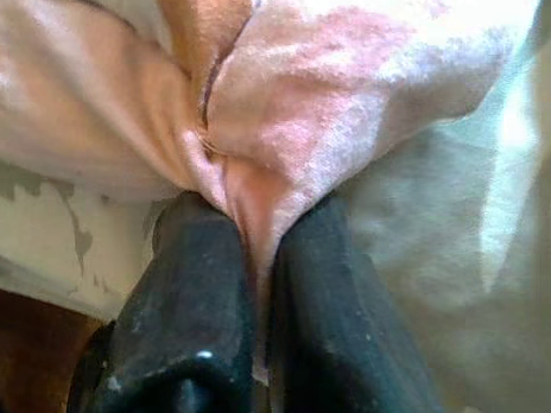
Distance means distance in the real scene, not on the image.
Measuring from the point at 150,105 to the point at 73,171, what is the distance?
0.04 m

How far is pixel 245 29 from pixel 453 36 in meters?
0.03

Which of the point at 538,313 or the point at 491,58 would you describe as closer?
the point at 491,58

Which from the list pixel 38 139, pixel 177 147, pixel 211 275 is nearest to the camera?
pixel 211 275

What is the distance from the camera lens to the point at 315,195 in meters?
0.07

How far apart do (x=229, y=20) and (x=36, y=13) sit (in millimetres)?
41

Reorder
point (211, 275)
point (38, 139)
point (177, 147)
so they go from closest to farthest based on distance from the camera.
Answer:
point (211, 275)
point (177, 147)
point (38, 139)

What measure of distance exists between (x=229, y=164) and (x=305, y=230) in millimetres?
18

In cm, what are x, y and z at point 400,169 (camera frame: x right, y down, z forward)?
(2.6, -0.8, 10.4)

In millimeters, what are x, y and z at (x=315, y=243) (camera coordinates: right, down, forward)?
(5, 5, 65)

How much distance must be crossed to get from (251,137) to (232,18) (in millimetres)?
19

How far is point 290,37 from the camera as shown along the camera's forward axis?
0.07 meters

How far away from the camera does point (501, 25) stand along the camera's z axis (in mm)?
76

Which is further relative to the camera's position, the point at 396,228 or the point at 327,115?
the point at 396,228

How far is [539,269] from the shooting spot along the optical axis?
4.58 inches

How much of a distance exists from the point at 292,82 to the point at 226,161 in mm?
17

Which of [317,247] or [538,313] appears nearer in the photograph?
[317,247]

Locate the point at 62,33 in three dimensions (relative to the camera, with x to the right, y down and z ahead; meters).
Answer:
(-0.040, -0.032, 0.086)

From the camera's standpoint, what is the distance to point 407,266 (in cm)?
11.7

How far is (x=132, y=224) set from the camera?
0.13 meters

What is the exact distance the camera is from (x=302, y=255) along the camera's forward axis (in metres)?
0.06

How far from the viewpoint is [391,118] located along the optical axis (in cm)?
7.6

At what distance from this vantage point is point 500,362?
0.13 meters
